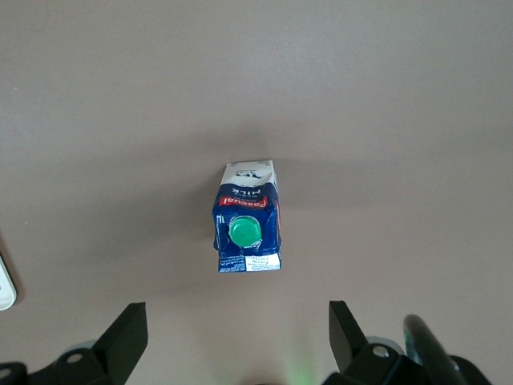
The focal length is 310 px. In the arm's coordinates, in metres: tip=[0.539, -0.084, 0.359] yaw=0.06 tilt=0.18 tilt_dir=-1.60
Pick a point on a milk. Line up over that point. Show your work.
Milk: pixel (247, 228)
Spot straight below the gripper: (250, 182)
Gap right in the picture ≈ -0.001 m
Gap up in the picture ≈ -0.023 m
Picture right, in the arm's axes = (cos(yaw), sin(yaw)) = (cos(0.06), sin(0.06)) = (0.998, 0.060)
Picture up, in the arm's axes = (-sin(yaw), cos(yaw)) = (-0.060, 0.998)
Move = gap right × picture right + gap up × picture up = -0.001 × (0.998, 0.060) + (-0.023) × (-0.060, 0.998) = (0.000, -0.023) m
Goal = tip + move = (0.539, -0.084) + (0.000, -0.023) = (0.539, -0.107) m
Length of the move = √(0.000² + (-0.023)²) = 0.023 m
Lined up to begin with (within 0.02 m)? 0.023 ≥ 0.02, so no
